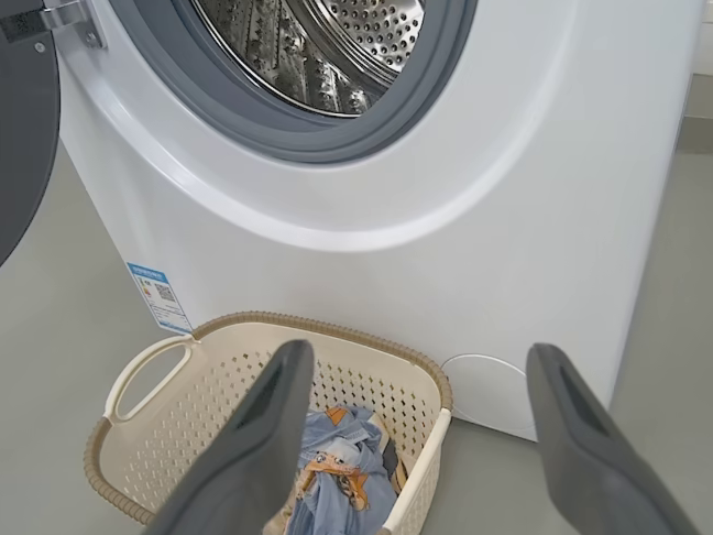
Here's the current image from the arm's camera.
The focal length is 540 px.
How far off is point (x=155, y=165) from whoever took this picture? (Unit: inches)
Answer: Looks like 20.9 in.
How far off is point (x=101, y=25) from whoever took this picture? (Unit: inches)
Answer: Looks like 18.7 in.
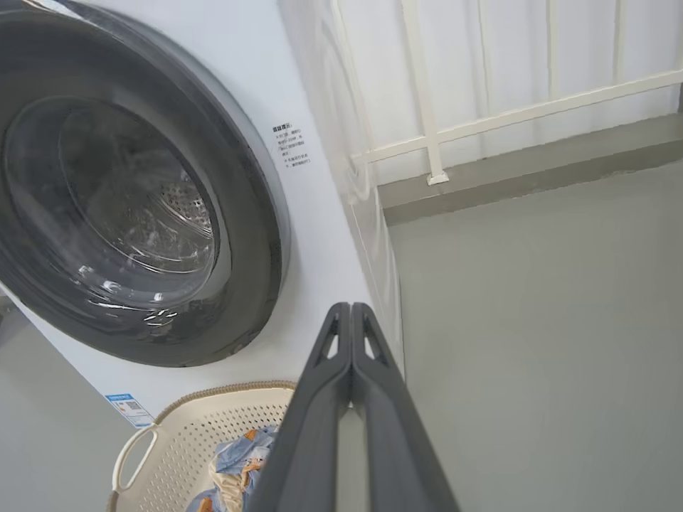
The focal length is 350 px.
How far off is point (x=353, y=267) from whoever took this picture? (Unit: inches)
Answer: Looks like 17.5 in.
How far off is point (x=363, y=70) from whoever took this picture? (Unit: inches)
Answer: Looks like 42.5 in.
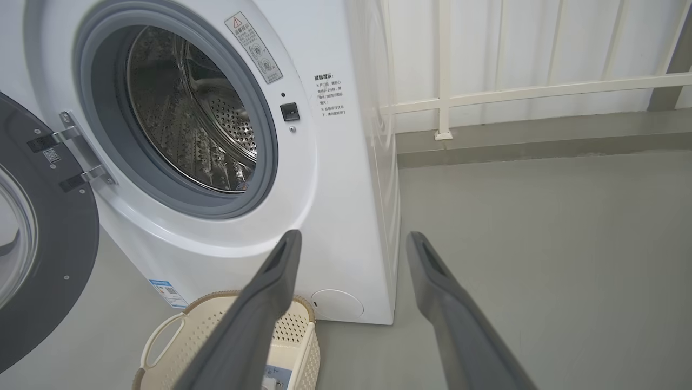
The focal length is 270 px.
How far off is point (x=237, y=58) from whoever took this picture? (Unit: inches)
Answer: Looks like 12.3 in.
How far off is point (x=564, y=102) from whoever took this picture? (Unit: inches)
Answer: Looks like 41.0 in.
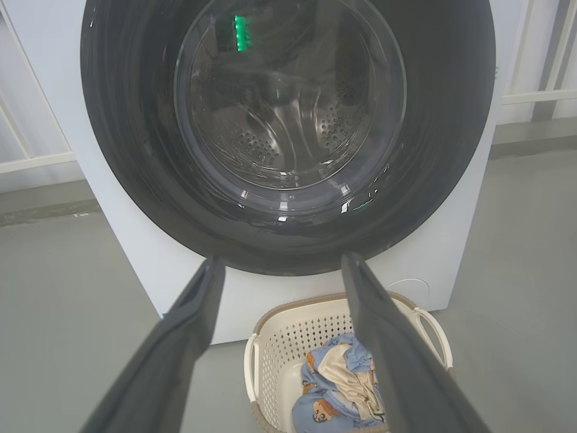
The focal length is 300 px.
How far off is point (x=482, y=406) from whoever took this picture? (Unit: inches)
Answer: Looks like 18.3 in.
How far off is point (x=447, y=212) from whoever took this picture? (Unit: inches)
Answer: Looks like 18.9 in.
